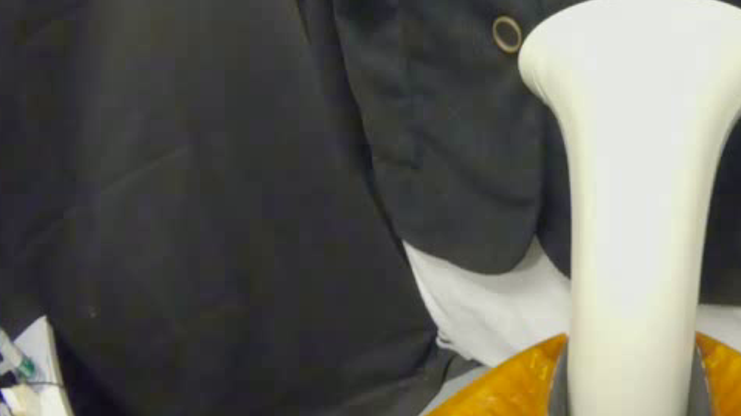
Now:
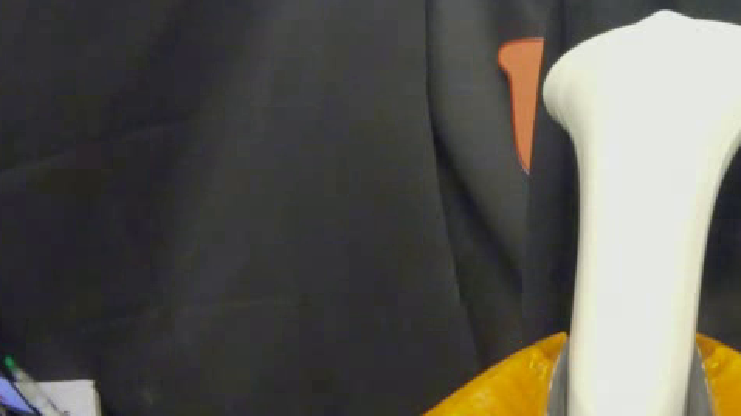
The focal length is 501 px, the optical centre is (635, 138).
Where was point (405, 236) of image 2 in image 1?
[274, 65]
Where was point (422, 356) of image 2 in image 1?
[309, 183]
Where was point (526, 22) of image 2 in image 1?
out of view
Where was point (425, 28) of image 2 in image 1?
out of view
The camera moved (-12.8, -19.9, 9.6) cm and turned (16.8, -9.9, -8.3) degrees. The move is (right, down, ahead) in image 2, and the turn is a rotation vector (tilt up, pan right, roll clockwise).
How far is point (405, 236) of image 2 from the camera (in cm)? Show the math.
In image 1: (274, 65)
Lens distortion: too large to triangulate
Depth by eye ≈ 78.1 cm
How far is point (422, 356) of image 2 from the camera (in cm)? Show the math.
In image 1: (309, 183)
Lens distortion: too large to triangulate
Depth by eye ≈ 80.2 cm
